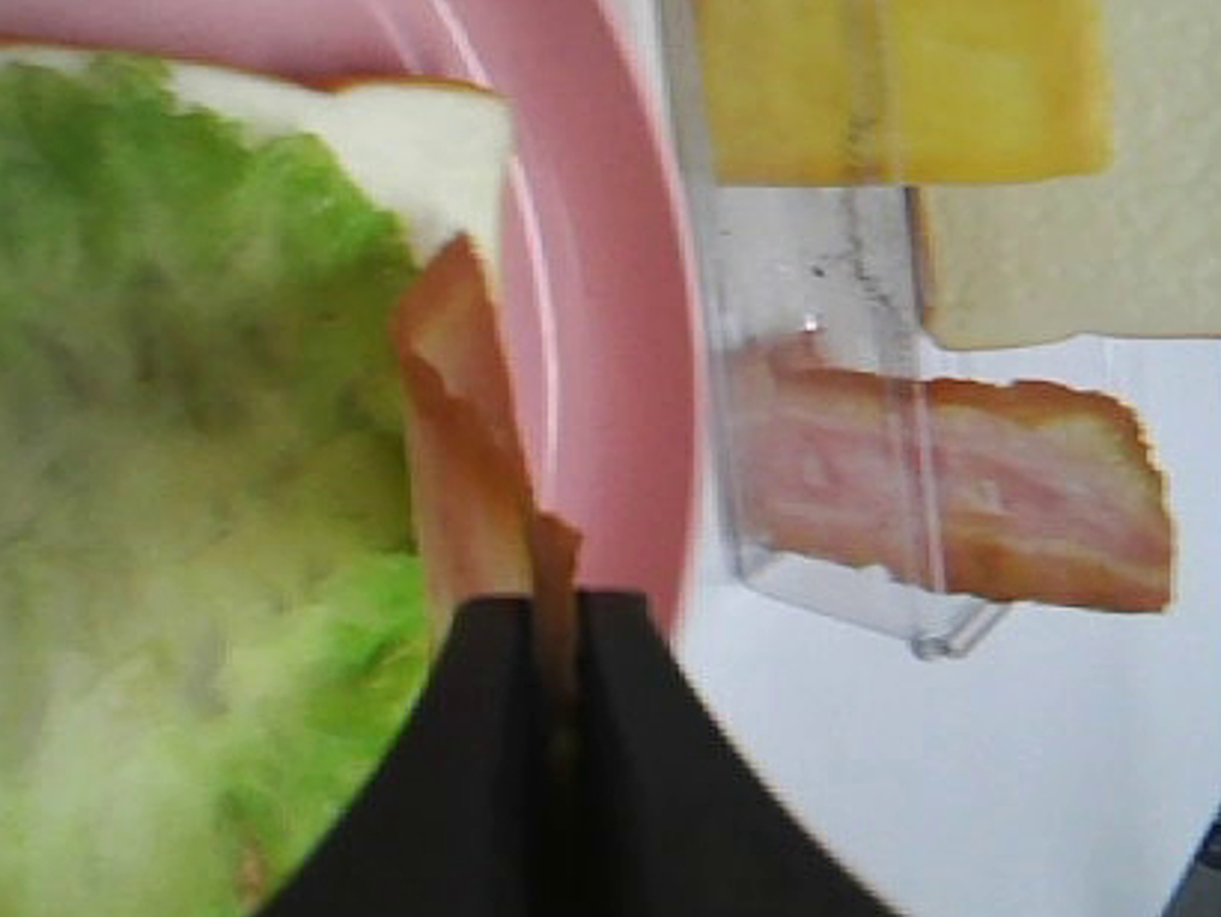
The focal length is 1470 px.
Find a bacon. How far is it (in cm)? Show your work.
Location: (1034, 504)
Edges: (932, 589), (967, 383)
Apparent size = sqrt((967 - 932)^2 + (589 - 383)^2) = 209 px
Actual size ≈ 4.3 cm
Depth = focal length * actual size / apparent size = 1470 * 4.3 / 209 = 30.2 cm
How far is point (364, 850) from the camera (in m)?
0.080
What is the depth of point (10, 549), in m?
0.162
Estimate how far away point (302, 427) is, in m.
0.190
